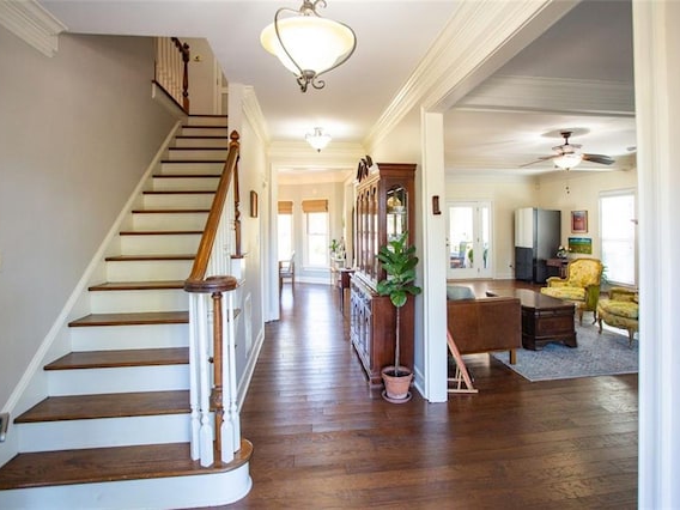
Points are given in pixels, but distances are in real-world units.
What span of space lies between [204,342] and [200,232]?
167cm

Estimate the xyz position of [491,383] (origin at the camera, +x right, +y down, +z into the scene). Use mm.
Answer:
(1446, 1227, 3527)

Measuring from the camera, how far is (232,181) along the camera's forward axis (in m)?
2.96

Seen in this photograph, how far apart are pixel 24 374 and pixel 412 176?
10.2ft

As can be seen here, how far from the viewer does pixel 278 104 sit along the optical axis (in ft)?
13.1

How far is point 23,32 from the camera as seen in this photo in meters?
2.17

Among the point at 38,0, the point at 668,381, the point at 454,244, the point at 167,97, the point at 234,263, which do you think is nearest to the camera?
the point at 668,381

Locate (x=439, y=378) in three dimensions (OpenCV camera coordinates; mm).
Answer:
(859, 1062, 3183)

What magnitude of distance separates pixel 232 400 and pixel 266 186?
4070mm

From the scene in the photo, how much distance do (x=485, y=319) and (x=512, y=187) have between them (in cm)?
740

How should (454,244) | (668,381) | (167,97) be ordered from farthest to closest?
(454,244) → (167,97) → (668,381)

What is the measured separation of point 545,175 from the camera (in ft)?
31.3

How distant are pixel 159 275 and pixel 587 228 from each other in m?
8.83

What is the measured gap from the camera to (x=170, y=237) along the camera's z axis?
3451 millimetres

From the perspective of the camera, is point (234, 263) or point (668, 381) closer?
point (668, 381)

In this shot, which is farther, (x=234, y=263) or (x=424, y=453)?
(x=234, y=263)

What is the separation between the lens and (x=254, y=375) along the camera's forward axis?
3.79 m

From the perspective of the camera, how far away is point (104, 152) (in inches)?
122

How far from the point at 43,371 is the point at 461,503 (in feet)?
8.35

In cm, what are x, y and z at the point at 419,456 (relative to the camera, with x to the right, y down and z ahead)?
(51, 130, 239)

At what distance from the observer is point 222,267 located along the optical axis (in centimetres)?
272

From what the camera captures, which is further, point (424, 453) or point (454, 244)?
point (454, 244)

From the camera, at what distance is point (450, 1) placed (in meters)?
2.13
